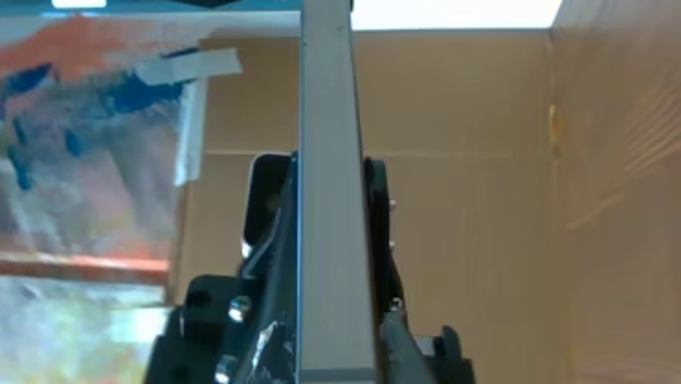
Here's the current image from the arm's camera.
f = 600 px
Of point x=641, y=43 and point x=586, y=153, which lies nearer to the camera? point x=641, y=43
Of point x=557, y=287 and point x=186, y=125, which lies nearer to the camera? point x=557, y=287
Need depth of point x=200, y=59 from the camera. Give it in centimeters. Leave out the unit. 110.2
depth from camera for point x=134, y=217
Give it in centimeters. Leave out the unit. 103.3
